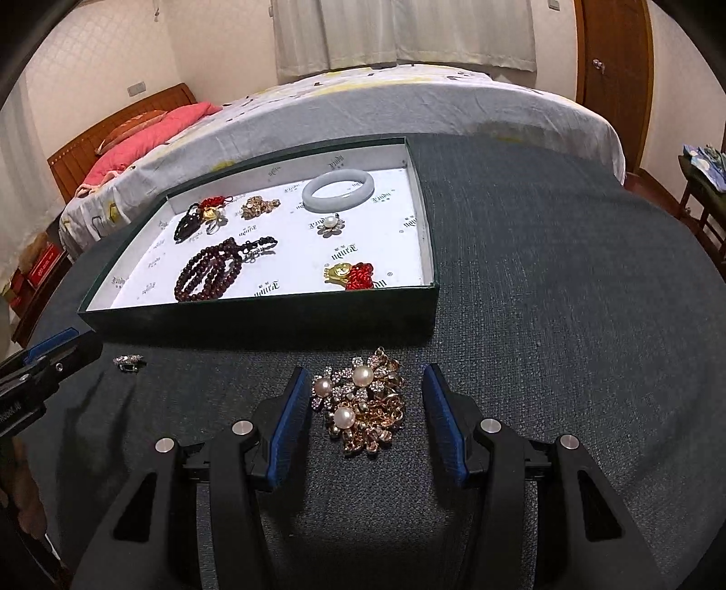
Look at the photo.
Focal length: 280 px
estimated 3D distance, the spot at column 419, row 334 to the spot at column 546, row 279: 9.3 cm.
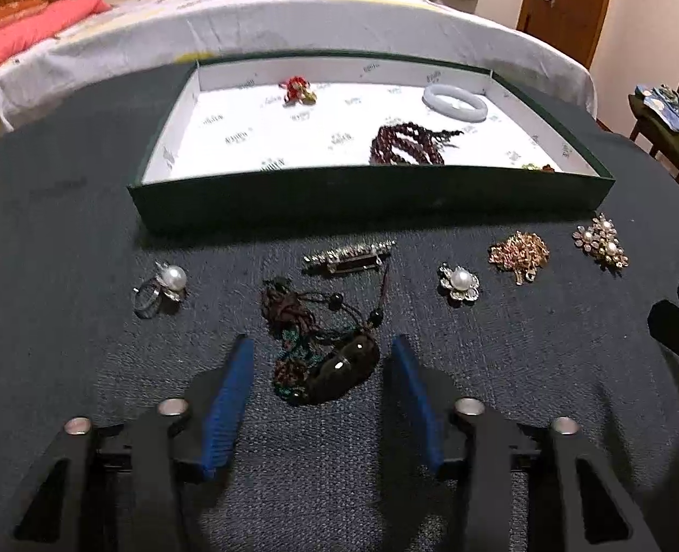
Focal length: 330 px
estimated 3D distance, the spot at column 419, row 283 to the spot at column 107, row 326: 14.8 cm.
